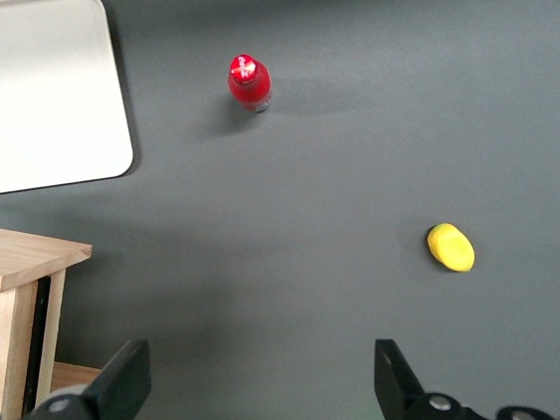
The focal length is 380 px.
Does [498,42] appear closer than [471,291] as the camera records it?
Yes

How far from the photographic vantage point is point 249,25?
1.885 ft

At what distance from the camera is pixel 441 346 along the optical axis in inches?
25.41

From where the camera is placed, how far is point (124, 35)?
573mm

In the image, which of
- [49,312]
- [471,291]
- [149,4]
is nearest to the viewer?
[49,312]

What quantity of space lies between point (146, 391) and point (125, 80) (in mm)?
549

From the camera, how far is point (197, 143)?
59.6cm

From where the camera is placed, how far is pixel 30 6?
0.56 metres

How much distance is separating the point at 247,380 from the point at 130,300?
0.781 ft

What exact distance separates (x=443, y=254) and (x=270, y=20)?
0.44 meters

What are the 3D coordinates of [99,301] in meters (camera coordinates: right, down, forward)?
(-0.295, 0.150, 0.625)

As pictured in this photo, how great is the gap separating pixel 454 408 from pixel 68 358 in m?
0.70

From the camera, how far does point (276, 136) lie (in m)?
0.60

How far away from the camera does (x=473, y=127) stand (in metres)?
0.60

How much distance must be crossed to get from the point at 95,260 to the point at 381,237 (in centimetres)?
46.3

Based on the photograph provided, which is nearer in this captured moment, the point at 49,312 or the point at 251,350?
the point at 49,312

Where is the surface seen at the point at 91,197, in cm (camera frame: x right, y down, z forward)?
(-29.8, -2.0, 60.3)

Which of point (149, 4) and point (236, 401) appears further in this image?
point (236, 401)

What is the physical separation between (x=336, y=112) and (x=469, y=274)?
1.132ft

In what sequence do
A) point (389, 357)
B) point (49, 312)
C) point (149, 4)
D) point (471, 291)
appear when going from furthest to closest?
point (471, 291)
point (149, 4)
point (49, 312)
point (389, 357)

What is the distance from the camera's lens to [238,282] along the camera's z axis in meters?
0.62

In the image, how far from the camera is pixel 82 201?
0.60 m

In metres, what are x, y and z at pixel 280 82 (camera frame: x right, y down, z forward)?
(0.000, -0.195, 0.586)
